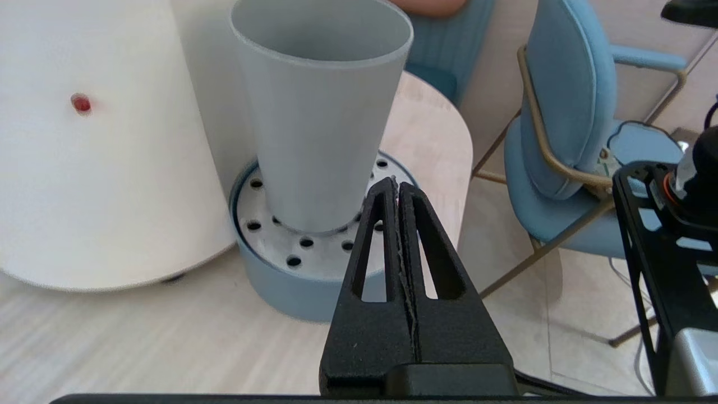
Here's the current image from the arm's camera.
[request] How far is the surface at (120, 342) to the surface at (610, 361)?
[reply] Around 120.2 centimetres.
[request] How far is the surface at (471, 47) to the surface at (544, 370)?
[reply] Around 93.5 centimetres.
[request] How far is the surface at (231, 244) to the surface at (156, 164)?
[reply] Around 8.4 centimetres.
[request] does the camera sit more than 40 centimetres from the surface at (231, 244)
[reply] Nope.
[request] Find the depth of the surface at (120, 342).
[reply] Around 21.0 centimetres.
